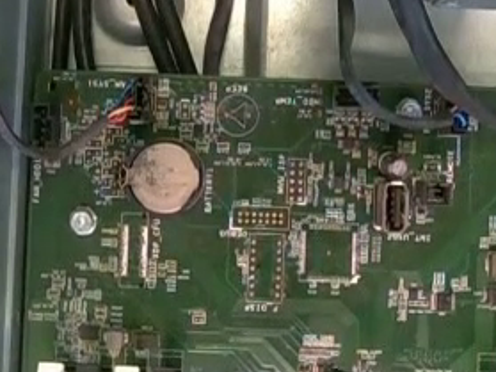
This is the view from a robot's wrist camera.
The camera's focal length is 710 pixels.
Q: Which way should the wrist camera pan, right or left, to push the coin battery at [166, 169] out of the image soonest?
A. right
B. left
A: A. right
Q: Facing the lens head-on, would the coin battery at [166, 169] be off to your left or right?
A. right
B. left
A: A. right
